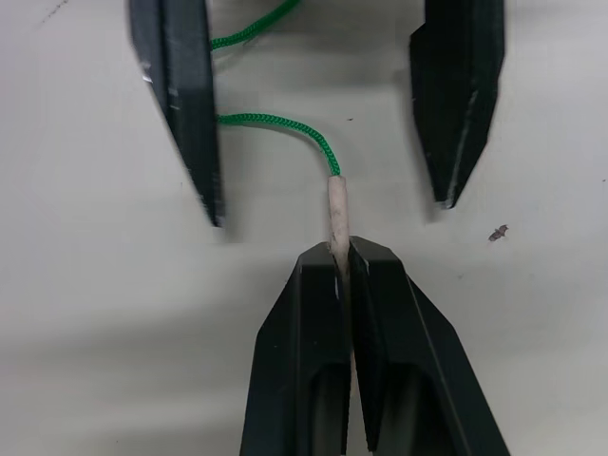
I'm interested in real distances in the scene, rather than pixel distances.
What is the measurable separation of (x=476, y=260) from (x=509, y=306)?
0.050 feet

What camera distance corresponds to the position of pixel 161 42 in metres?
0.074

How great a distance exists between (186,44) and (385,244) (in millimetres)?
68

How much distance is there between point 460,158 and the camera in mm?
93

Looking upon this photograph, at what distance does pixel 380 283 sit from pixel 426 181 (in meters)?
0.049

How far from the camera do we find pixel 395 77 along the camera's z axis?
12.0 centimetres

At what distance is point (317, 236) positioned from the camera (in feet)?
0.344

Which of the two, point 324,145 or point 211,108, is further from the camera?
point 324,145

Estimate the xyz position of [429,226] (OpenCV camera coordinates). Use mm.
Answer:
(36, 0, 105)

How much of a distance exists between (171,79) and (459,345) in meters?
0.075

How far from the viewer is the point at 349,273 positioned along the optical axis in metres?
0.095

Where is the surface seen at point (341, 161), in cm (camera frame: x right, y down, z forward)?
(1.1, -1.9, 10.8)

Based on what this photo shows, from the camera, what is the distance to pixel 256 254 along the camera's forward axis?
100 millimetres

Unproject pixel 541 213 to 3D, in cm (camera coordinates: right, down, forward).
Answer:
(7.2, -0.4, 11.1)

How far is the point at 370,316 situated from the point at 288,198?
1.86 inches

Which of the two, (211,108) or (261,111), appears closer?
(211,108)

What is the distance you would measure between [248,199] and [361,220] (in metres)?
0.032

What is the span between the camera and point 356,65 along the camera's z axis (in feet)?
0.392

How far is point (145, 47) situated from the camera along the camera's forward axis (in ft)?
0.246

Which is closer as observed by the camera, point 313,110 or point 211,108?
point 211,108

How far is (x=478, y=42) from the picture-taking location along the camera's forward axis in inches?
3.27
